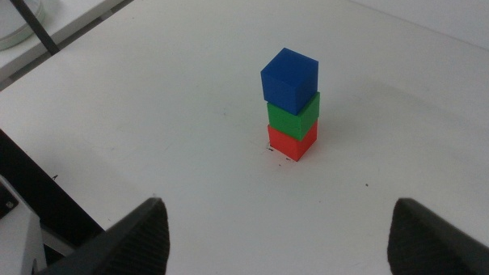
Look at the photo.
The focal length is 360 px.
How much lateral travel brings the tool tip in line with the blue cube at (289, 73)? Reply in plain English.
About 1.1 inches right.
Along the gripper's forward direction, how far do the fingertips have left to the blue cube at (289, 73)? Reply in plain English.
12.3 inches or so.
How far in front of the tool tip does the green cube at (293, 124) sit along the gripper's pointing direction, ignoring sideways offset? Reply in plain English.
13.1 inches in the pointing direction.
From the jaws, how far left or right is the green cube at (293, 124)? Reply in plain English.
Close to 1.4 inches right.
